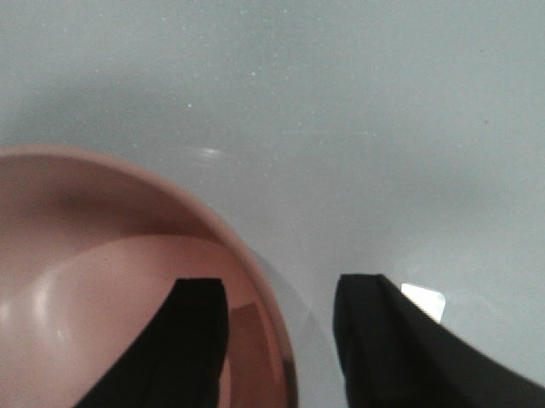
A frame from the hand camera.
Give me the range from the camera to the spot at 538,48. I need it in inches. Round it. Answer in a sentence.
In camera coordinates, the spot at 538,48 has a depth of 6 inches.
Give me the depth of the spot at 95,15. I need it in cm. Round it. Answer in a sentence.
The distance from the camera to the spot at 95,15 is 16 centimeters.
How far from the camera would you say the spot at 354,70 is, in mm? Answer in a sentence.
From where the picture was taken, the spot at 354,70 is about 153 millimeters away.
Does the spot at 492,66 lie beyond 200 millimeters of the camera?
no
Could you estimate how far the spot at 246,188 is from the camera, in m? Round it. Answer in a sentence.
The spot at 246,188 is at a depth of 0.16 meters.
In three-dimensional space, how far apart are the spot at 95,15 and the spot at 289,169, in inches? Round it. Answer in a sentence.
The straight-line distance between the spot at 95,15 and the spot at 289,169 is 4 inches.
